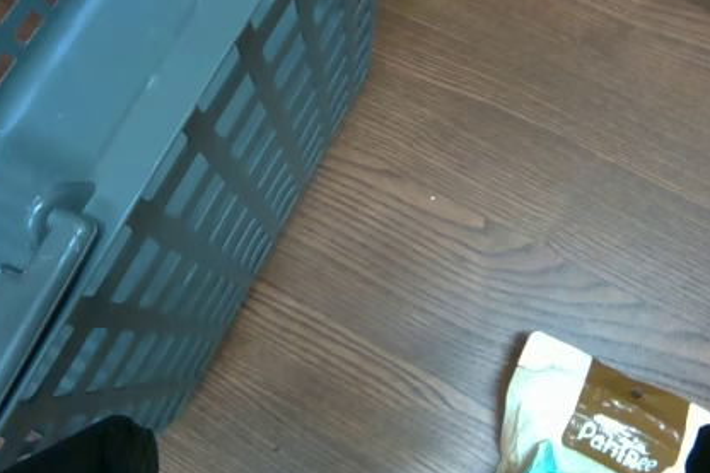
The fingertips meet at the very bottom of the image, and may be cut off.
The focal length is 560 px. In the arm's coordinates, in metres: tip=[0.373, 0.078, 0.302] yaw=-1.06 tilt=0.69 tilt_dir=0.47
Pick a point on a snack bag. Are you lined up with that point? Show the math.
Snack bag: at (601, 431)
Going straight down, the gripper lands at: (397, 399)
Gap right in the image ≈ 0.129 m
Gap up in the image ≈ -0.017 m
Image right, in the arm's axes = (cos(yaw), sin(yaw)) = (cos(-1.06), sin(-1.06)) = (0.489, -0.872)
Image up, in the arm's axes = (-sin(yaw), cos(yaw)) = (0.872, 0.489)
Move = gap right × image right + gap up × image up = 0.129 × (0.489, -0.872) + (-0.017) × (0.872, 0.489) = (0.048, -0.121) m
New position = tip + move = (0.373, 0.078) + (0.048, -0.121) = (0.421, -0.043) m
Distance to move = √(0.048² + (-0.121)²) = 0.130 m
Lined up (within 0.02 m)? 0.130 ≥ 0.02, so no
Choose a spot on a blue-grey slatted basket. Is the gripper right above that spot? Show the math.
Blue-grey slatted basket: at (115, 82)
Going straight down, the gripper lands at: (397, 399)
Gap right in the image ≈ -0.220 m
Gap up in the image ≈ 0.232 m
Image right, in the arm's axes = (cos(yaw), sin(yaw)) = (cos(-1.06), sin(-1.06)) = (0.489, -0.872)
Image up, in the arm's axes = (-sin(yaw), cos(yaw)) = (0.872, 0.489)
Move = gap right × image right + gap up × image up = -0.220 × (0.489, -0.872) + 0.232 × (0.872, 0.489) = (0.095, 0.305) m
New position = tip + move = (0.373, 0.078) + (0.095, 0.305) = (0.468, 0.383) m
Distance to move = √(0.095² + 0.305²) = 0.319 m
Lined up (within 0.02 m)? 0.319 ≥ 0.02, so no
